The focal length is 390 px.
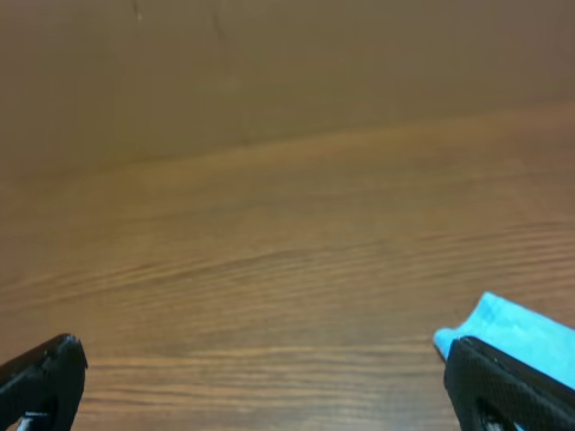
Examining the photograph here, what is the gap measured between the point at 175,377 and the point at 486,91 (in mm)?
568

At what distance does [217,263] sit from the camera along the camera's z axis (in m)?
0.436

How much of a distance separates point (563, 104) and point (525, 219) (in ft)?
0.930

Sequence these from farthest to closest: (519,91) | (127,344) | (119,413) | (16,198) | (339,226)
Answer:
(16,198) → (519,91) → (339,226) → (127,344) → (119,413)

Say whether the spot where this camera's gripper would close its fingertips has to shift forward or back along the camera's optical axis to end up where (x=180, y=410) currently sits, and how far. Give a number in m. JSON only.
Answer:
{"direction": "forward", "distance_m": 0.216}

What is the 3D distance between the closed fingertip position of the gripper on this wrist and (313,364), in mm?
249

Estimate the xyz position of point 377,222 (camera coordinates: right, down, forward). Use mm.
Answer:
(102, 8, 450)

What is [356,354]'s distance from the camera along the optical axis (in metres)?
0.327

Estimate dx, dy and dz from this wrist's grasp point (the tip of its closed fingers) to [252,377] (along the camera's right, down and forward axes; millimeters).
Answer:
(-24, 101, 228)

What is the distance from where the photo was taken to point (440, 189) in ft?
1.566

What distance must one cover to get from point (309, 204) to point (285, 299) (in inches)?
5.97

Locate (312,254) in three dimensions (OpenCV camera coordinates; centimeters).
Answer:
(2.6, 4.2, 42.4)

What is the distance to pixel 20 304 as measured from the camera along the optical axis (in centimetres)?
43.1

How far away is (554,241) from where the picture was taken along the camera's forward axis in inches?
15.37

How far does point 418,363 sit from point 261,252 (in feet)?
0.651

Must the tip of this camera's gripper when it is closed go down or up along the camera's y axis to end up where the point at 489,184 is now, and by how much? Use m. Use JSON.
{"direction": "up", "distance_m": 0.070}

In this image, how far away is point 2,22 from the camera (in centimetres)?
50.3

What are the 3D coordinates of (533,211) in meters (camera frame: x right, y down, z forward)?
(0.260, -0.004, 0.425)

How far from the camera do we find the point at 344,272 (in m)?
0.398

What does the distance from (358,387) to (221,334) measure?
132 millimetres

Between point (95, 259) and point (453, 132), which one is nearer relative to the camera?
point (95, 259)

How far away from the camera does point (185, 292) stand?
0.409 m

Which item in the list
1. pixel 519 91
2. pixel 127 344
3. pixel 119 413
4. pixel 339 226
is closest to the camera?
pixel 119 413

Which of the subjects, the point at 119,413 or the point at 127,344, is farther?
the point at 127,344

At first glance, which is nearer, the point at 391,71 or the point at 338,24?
the point at 338,24

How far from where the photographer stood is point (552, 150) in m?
0.504

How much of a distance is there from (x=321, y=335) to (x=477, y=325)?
12.8cm
